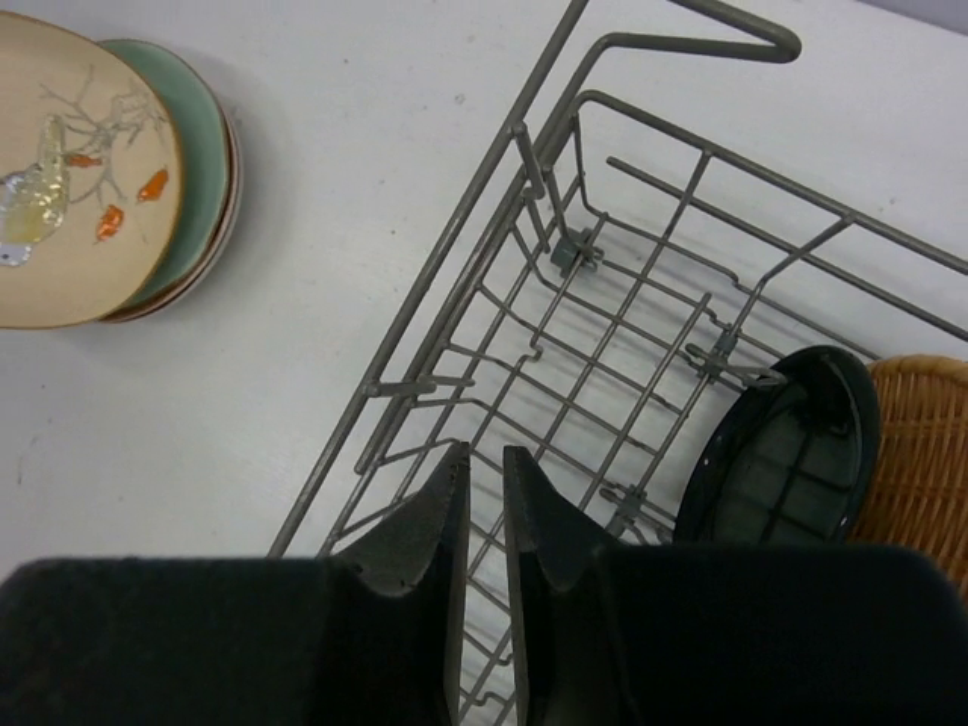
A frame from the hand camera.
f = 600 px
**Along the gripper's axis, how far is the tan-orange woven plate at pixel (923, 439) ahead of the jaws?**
~5.4 cm.

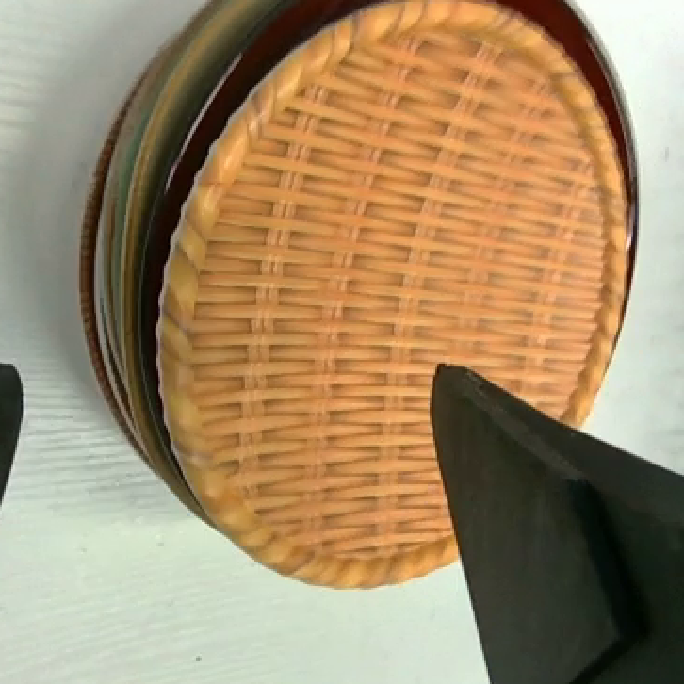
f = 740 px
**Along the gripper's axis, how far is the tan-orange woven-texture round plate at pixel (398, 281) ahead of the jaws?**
~5.9 cm.

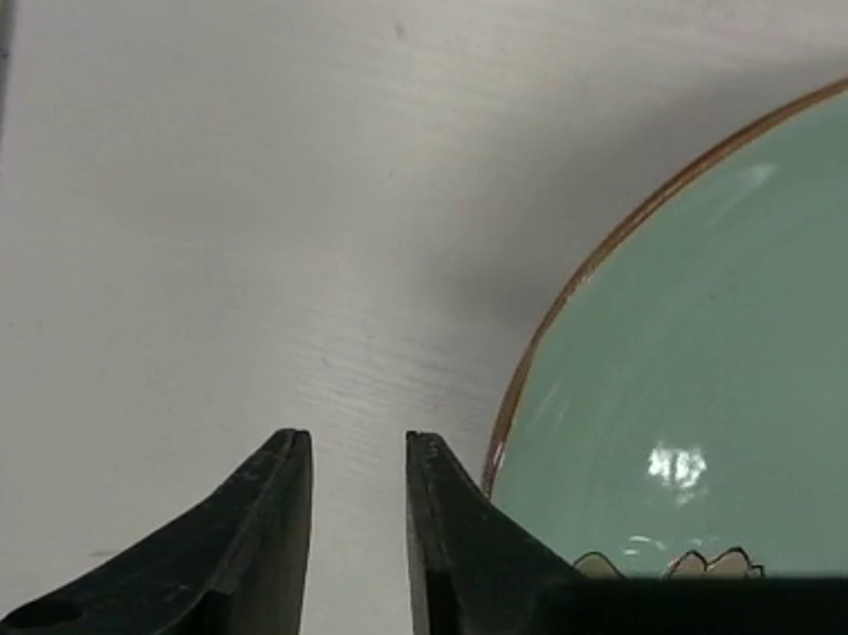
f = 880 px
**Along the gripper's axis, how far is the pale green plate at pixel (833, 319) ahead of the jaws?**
~5.7 cm.

